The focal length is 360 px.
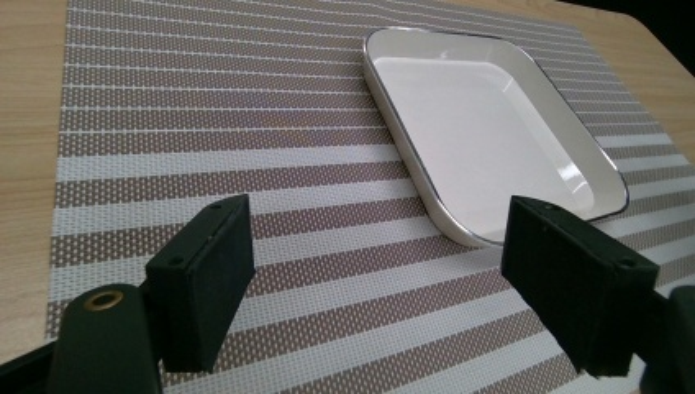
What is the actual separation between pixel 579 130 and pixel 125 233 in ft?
0.900

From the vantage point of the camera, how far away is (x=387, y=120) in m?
0.199

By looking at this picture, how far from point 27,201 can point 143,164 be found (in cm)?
3.9

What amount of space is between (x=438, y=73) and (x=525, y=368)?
0.190 m

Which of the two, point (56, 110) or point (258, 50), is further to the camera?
point (258, 50)

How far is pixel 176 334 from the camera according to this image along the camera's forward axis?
0.221ft

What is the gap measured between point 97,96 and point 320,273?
0.411 ft

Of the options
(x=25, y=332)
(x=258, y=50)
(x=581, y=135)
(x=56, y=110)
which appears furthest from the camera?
(x=581, y=135)

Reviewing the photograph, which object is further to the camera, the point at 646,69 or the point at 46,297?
the point at 646,69

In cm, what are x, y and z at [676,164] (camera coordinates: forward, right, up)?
(30.9, 29.0, 2.7)

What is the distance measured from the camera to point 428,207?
0.580 ft

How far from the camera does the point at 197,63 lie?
184 millimetres

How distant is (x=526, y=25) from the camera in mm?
350

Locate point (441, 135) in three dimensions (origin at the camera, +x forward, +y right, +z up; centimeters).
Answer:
(22.0, 5.9, 3.8)

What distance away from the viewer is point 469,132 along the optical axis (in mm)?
231

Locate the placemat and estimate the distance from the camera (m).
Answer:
(204, 123), 0.166 m

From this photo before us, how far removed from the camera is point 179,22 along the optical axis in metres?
0.195

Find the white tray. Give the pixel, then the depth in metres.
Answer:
[494,133], 0.239 metres

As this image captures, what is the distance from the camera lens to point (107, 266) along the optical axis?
0.405ft
